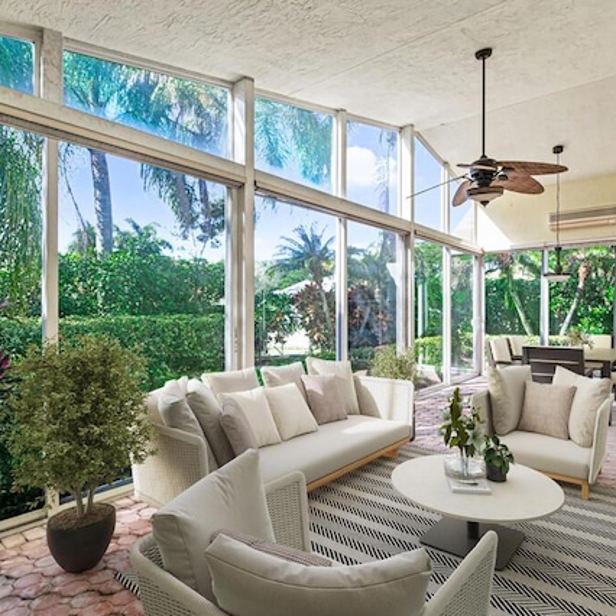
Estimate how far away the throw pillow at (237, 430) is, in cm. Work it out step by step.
Edge pixels: (224, 396), (246, 450)
Physical size ≈ 37.4 cm
Size in the image = √((246 - 224)² + (450 - 396)²) = 58 px
Focal length ≈ 470 px
Distance = focal length · physical size / size in the image = 470 · 37.4 / 58 = 303.1 cm
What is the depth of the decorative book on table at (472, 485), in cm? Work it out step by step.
Edge pixels: (448, 486), (490, 486)
Physical size ≈ 22.6 cm
Size in the image = 490 - 448 = 42 px
Distance = focal length · physical size / size in the image = 470 · 22.6 / 42 = 252.9 cm
